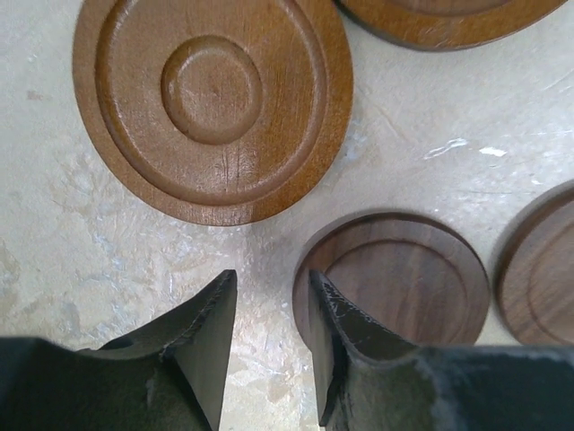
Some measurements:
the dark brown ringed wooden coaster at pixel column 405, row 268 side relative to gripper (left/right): right
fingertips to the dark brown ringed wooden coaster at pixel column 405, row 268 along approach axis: 5 millimeters
